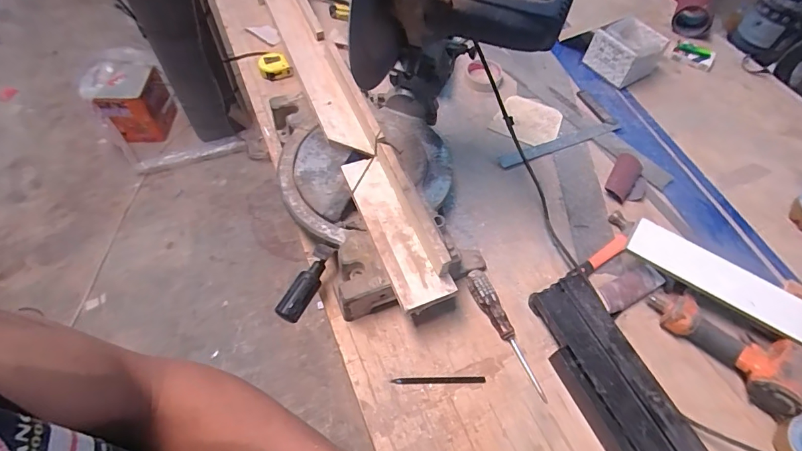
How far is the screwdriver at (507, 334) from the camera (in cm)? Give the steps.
Edge pixels: (471, 271), (544, 402)
Actual span parallel to the image plane ≈ 23.4 cm
Apparent span = √((544 − 471)² + (402 − 271)²) = 150 px
Focal length ≈ 430 px
Distance = focal length × actual span ÷ apparent span = 430 × 23.4 ÷ 150 = 67.1 cm
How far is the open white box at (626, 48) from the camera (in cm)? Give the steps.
Edge pixels: (594, 32), (653, 70)
Actual span parallel to the image plane ≈ 16.6 cm
Apparent span = √((653 − 594)² + (70 − 32)²) = 70 px
Distance = focal length × actual span ÷ apparent span = 430 × 16.6 ÷ 70 = 102.0 cm
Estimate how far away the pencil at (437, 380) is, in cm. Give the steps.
Edge pixels: (389, 381), (485, 379)
Actual span parallel to the image plane ≈ 14.3 cm
Apparent span = √((485 − 389)² + (381 − 379)²) = 96 px
Distance = focal length × actual span ÷ apparent span = 430 × 14.3 ÷ 96 = 64.1 cm
